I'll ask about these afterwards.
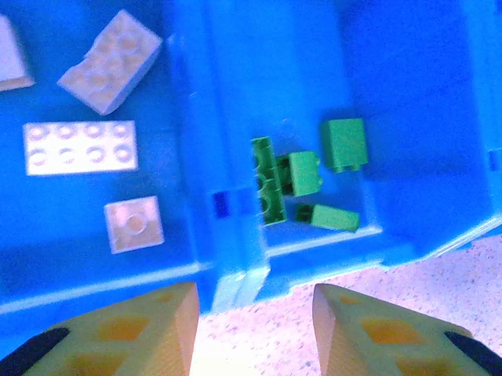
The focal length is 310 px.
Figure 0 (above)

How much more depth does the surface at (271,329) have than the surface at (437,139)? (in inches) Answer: 2.2 inches.
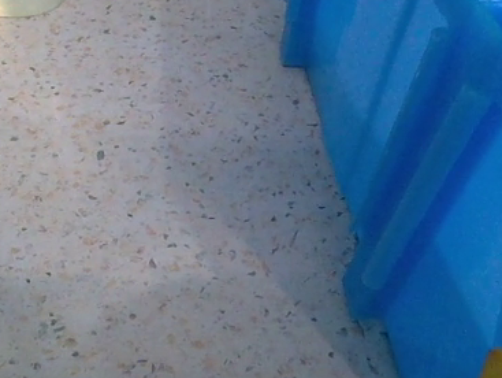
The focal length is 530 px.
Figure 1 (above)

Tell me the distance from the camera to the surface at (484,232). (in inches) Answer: 4.7 inches.
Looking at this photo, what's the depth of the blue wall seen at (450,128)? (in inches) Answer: 4.8 inches.
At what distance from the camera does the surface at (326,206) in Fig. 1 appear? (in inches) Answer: 8.5 inches.
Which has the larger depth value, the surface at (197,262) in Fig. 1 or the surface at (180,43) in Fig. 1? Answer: The surface at (180,43) in Fig. 1.
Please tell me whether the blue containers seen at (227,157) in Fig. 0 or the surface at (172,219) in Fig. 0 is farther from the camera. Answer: The surface at (172,219) in Fig. 0.
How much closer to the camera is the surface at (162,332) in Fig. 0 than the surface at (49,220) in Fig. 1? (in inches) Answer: 5.2 inches.
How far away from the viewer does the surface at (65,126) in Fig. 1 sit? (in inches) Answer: 8.9 inches.
